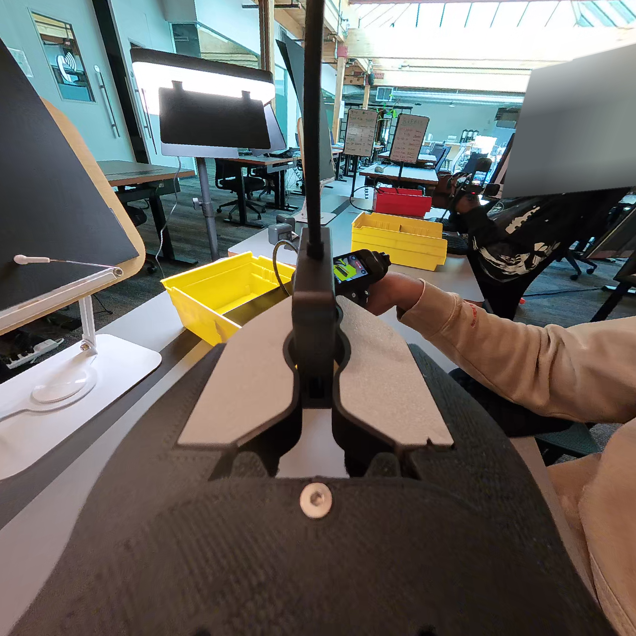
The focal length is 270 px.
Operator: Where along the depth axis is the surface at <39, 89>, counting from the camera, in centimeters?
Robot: 330.0 cm
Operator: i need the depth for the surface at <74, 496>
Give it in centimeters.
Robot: 28.8 cm
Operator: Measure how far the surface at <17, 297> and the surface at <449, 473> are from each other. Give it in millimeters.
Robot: 427 mm
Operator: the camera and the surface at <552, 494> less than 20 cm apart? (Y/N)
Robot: N
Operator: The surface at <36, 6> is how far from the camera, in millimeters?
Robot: 3102 mm
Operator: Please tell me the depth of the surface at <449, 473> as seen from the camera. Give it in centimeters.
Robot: 5.8 cm
